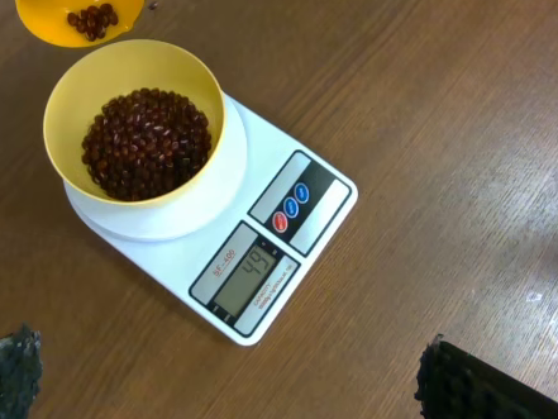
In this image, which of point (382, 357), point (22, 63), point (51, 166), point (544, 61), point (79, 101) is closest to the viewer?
point (79, 101)

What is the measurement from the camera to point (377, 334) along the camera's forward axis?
12.48 inches

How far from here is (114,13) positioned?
0.220 m

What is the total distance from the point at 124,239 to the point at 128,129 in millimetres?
82

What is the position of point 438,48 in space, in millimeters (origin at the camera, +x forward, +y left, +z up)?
(401, -148, 150)

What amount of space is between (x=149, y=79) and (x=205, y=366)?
219 millimetres

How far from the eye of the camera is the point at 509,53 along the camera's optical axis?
40.5 cm

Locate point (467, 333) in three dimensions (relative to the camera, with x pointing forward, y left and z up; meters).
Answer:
(0.324, -0.141, -0.094)

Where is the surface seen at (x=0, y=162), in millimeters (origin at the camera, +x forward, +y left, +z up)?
(331, 241, 41)

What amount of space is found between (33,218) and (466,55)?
1.353 ft

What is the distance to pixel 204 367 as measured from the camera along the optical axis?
0.298m

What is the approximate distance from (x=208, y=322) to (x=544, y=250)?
0.274 metres

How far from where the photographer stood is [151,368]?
0.294 m

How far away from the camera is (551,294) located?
0.339 meters

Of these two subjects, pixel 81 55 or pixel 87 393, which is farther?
pixel 81 55

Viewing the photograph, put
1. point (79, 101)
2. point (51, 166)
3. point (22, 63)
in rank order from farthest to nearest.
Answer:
point (22, 63) > point (51, 166) > point (79, 101)

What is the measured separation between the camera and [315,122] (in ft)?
1.203

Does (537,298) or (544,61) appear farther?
(544,61)

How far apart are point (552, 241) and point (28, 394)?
383 millimetres

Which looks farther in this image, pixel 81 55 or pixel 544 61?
pixel 544 61

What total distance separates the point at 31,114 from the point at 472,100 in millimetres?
396

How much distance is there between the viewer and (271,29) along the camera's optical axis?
393 millimetres

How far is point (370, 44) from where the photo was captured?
396 millimetres
